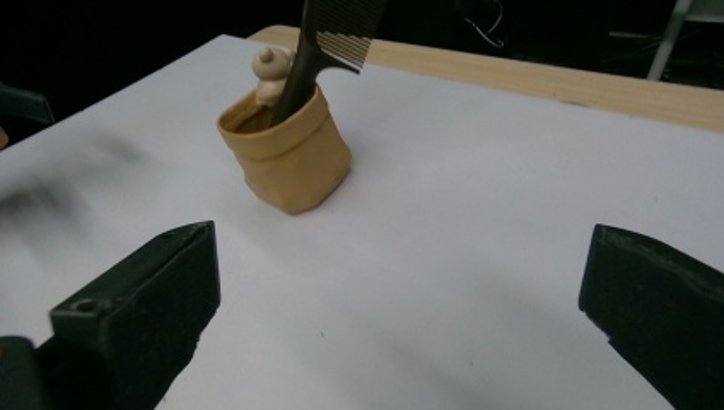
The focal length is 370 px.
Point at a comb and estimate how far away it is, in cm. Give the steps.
Pixel: (340, 21)
Edge pixels: (296, 53), (359, 70)
Size in pixels = √((359 − 296)² + (70 − 53)²) = 65 px
Actual size ≈ 4.4 cm
Distance from the camera = focal length × actual size ÷ size in pixels = 370 × 4.4 ÷ 65 = 25.0 cm
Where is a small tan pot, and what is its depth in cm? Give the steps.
Pixel: (292, 156)
Edge pixels: (243, 169), (332, 123)
Size in pixels = √((332 − 243)² + (169 − 123)²) = 100 px
Actual size ≈ 7.2 cm
Distance from the camera = focal length × actual size ÷ size in pixels = 370 × 7.2 ÷ 100 = 26.6 cm
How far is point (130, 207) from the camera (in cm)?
33.9
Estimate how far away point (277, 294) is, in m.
0.240
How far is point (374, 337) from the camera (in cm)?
20.7
